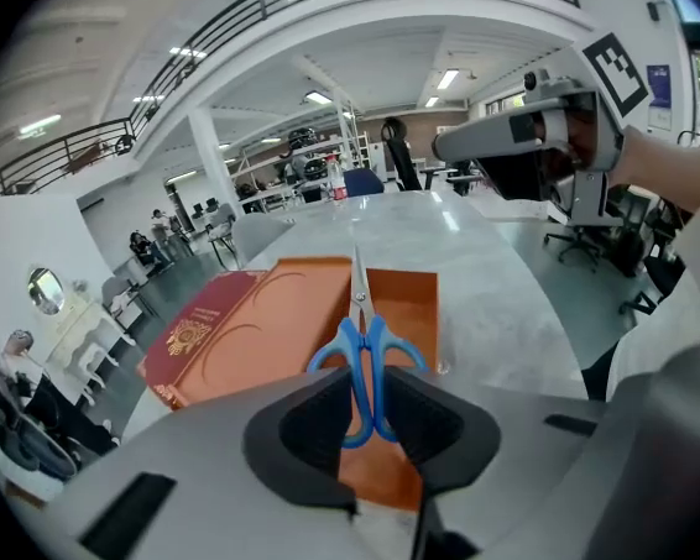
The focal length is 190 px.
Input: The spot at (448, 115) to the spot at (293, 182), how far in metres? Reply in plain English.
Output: I'd say 4.87m.
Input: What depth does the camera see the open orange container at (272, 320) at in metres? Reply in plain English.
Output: Approximately 0.22m.
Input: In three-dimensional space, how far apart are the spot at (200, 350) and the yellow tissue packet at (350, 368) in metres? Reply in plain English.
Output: This image doesn't seem to have a yellow tissue packet in it.
